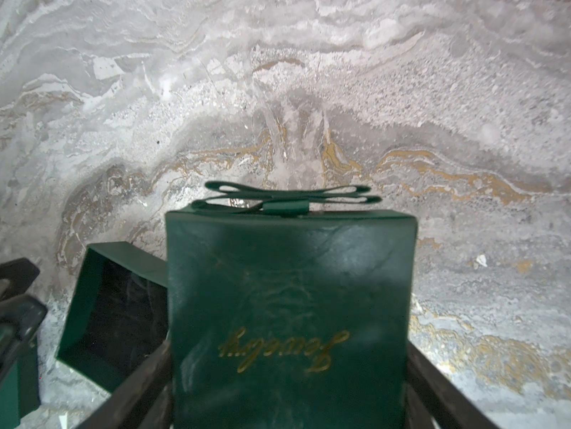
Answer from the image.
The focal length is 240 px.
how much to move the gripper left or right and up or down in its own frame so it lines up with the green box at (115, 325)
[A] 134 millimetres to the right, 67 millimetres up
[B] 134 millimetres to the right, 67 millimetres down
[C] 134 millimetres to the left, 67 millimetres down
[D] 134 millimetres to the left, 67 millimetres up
[C]
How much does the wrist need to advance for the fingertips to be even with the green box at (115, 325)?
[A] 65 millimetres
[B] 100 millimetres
[A]
